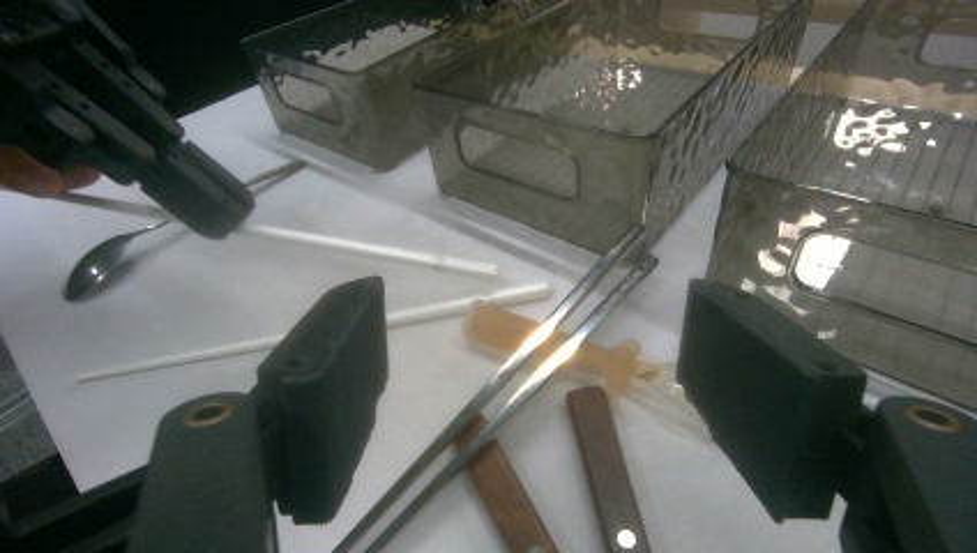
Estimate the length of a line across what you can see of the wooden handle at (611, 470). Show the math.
True size ≈ 1.4 cm
Edge pixels: (588, 477), (626, 467)
Apparent size = √((626 - 588)² + (477 - 467)²) = 39 px
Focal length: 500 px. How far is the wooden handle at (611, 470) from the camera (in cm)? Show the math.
Depth = focal length × true size / apparent size = 500 × 1.4 / 39 = 17.9 cm
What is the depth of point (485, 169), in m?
0.299
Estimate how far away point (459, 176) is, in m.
0.319
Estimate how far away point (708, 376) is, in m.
0.089
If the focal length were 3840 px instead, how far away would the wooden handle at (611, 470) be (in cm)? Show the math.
Depth = focal length × true size / apparent size = 3840 × 1.4 / 39 = 137.8 cm
